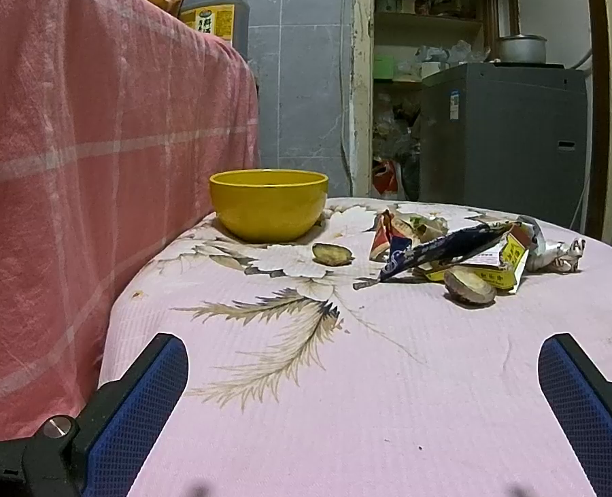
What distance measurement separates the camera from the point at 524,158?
120.0cm

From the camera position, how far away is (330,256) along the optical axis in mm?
382

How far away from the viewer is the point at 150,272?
0.321 metres

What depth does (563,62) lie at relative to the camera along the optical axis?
129.3cm

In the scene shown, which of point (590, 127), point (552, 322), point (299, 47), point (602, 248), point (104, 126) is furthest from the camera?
point (590, 127)

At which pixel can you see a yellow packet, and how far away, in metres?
(508, 263), 0.277 metres

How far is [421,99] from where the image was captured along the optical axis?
5.256ft

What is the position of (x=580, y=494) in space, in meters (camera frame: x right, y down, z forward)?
(0.092, 0.091, 0.105)

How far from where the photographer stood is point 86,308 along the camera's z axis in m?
0.262

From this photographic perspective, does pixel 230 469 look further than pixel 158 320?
No

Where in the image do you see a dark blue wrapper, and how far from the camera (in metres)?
(441, 246), 0.298 metres

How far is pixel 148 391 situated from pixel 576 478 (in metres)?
0.146

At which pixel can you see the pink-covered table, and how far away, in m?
(391, 440), 0.153 m

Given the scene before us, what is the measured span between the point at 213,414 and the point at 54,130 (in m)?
0.176

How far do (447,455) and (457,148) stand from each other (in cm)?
126.6

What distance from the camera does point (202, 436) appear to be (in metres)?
0.159

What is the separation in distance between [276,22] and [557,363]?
0.895m

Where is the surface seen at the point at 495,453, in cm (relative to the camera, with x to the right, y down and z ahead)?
(7.1, 8.2, 13.7)

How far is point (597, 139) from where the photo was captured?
0.923 metres

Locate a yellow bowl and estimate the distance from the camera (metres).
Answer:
(268,202), 0.416 metres

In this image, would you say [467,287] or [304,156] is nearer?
[467,287]
